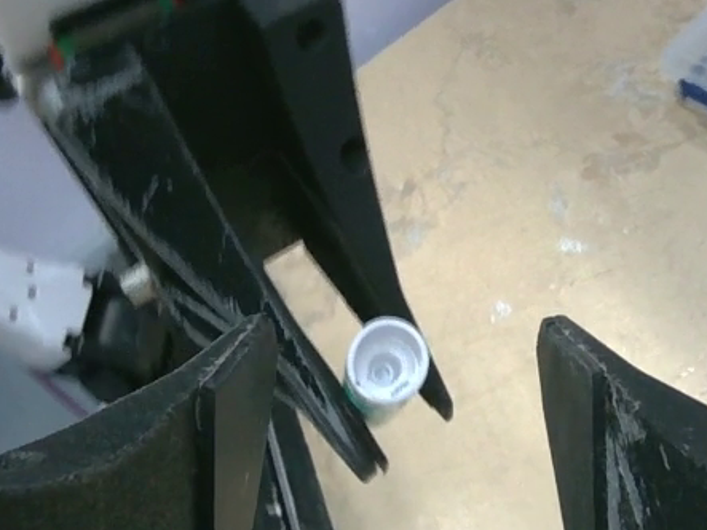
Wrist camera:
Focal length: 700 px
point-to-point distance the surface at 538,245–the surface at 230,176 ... 36cm
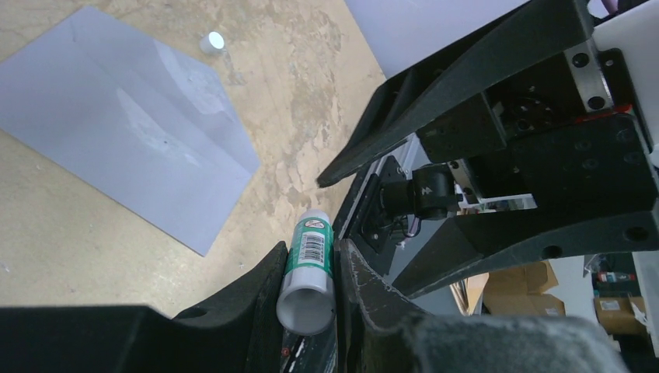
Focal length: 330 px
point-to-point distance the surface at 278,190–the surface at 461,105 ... 31cm
